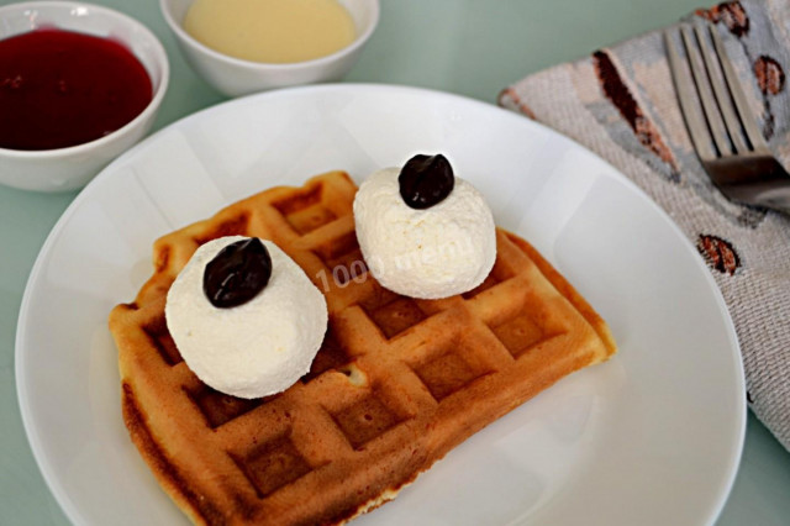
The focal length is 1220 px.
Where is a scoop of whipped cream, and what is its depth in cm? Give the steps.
Position in the image: (248, 326)
Endpoints: (164, 313), (322, 338)
Apparent size = √((322 - 164)² + (338 - 313)²) = 160 px
True size ≈ 4.4 cm
Depth = focal length × true size / apparent size = 1220 × 4.4 / 160 = 33.5 cm
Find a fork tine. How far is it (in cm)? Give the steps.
Position in the image: (688, 100)
Endpoints: (665, 30), (707, 159)
Apparent size = √((707 - 665)² + (159 - 30)²) = 136 px
True size ≈ 5.0 cm
Depth = focal length × true size / apparent size = 1220 × 5.0 / 136 = 44.9 cm
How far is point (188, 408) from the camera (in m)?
0.34
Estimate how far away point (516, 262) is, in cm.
38.8
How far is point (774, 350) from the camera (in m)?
0.38
